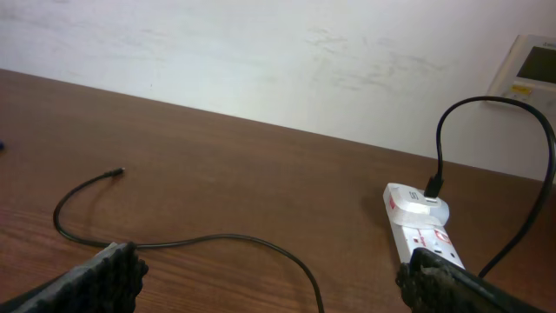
Question: Would the white adapter at pixel 418,212 remain out ahead of the end effector after it moves 0.39 meters forward? (yes/no)
Answer: no

Question: How far to the left or right of where the gripper is pointing is the white adapter at pixel 418,212 in metres? Roughly is fine.
Answer: right by 0.17 meters

